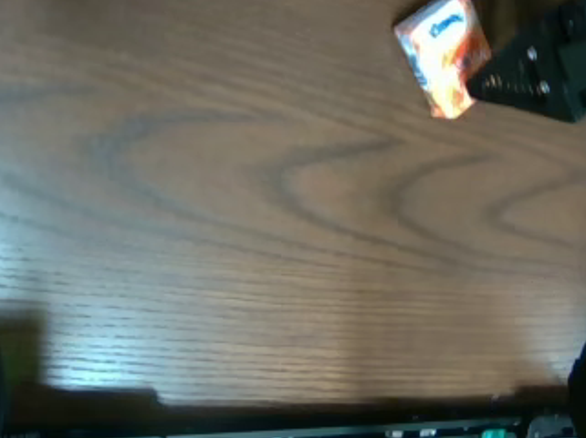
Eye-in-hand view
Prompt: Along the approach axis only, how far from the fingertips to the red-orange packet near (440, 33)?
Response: 33.6 centimeters

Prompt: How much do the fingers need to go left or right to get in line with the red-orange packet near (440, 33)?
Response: 10.8 centimeters to the right

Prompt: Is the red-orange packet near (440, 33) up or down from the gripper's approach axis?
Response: down

